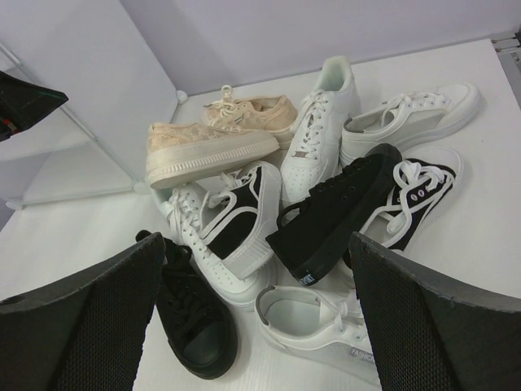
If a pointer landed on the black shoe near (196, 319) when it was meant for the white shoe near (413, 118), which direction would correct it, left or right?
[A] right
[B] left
[A]
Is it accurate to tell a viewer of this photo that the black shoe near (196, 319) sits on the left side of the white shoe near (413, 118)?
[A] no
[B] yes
[B]
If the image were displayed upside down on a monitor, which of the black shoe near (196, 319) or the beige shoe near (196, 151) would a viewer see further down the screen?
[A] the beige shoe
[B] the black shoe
[A]
